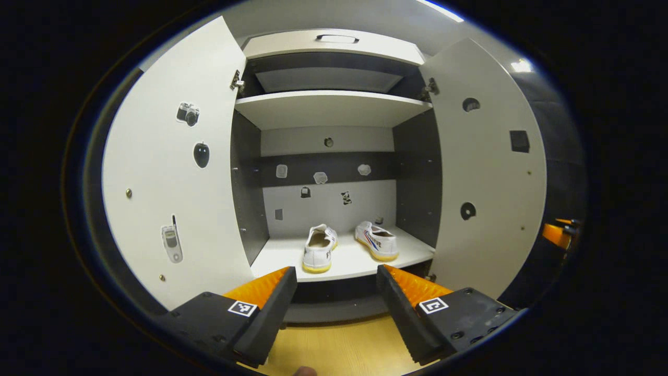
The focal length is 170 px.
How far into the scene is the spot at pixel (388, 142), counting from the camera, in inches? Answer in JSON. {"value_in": 23.3}
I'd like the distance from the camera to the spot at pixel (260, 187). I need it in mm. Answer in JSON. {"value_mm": 521}
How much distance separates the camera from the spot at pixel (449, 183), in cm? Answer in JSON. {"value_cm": 30.2}
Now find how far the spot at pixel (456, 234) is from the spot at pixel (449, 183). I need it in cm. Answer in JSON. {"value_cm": 12.7}
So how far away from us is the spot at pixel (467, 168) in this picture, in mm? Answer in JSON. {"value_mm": 241}
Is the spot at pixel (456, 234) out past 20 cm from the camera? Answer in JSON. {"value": true}
